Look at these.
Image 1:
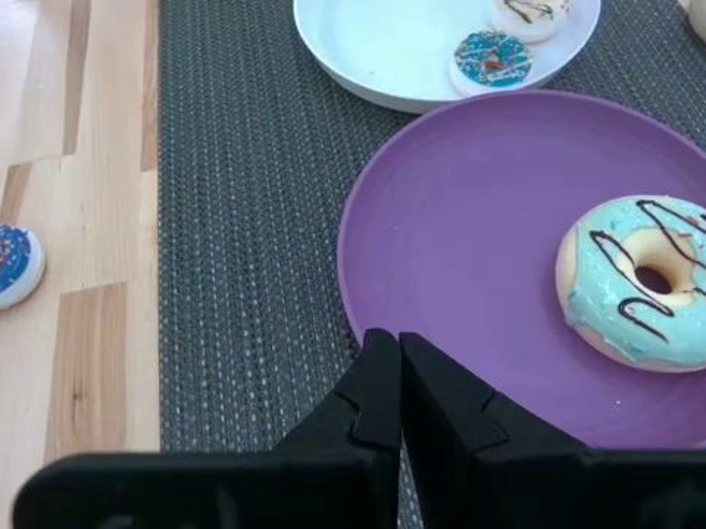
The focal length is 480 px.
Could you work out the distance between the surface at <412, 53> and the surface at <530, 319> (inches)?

7.5 inches

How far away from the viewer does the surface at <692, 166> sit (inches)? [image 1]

9.4 inches

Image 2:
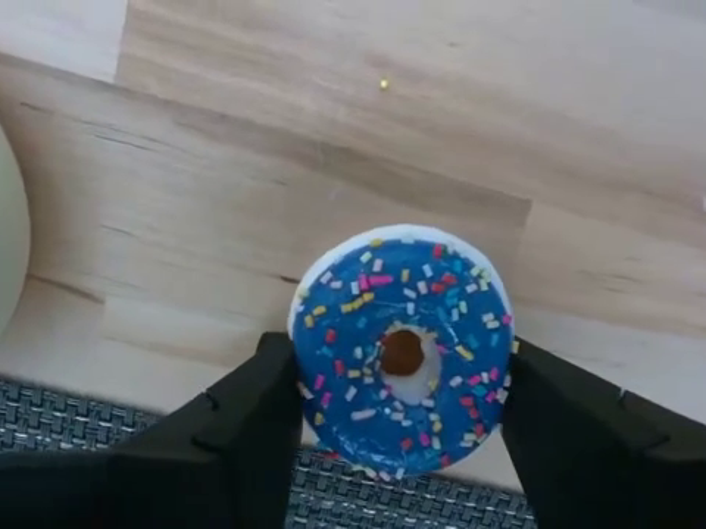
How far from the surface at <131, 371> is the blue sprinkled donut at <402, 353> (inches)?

2.4 inches

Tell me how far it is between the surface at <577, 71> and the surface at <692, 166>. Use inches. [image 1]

4.0 inches

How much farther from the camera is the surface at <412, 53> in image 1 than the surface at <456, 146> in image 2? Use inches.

8.4 inches

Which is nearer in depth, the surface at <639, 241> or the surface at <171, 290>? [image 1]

the surface at <639, 241>

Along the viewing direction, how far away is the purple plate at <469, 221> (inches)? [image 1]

10.0 inches

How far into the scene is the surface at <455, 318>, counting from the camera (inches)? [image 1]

9.1 inches

